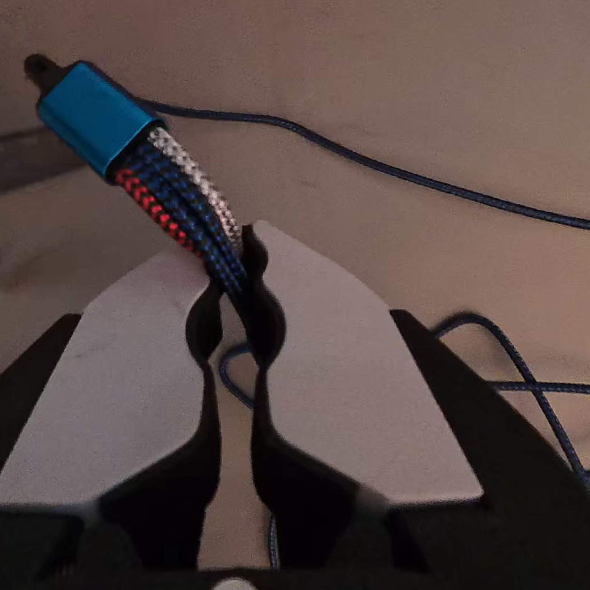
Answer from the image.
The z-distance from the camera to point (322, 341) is 91 millimeters.
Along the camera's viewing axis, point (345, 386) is 83 millimeters out.
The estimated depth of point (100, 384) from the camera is 79 millimeters.
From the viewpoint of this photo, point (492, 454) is 75 millimeters away.
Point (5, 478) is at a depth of 65 millimeters.
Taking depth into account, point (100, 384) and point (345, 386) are 39 millimeters apart.
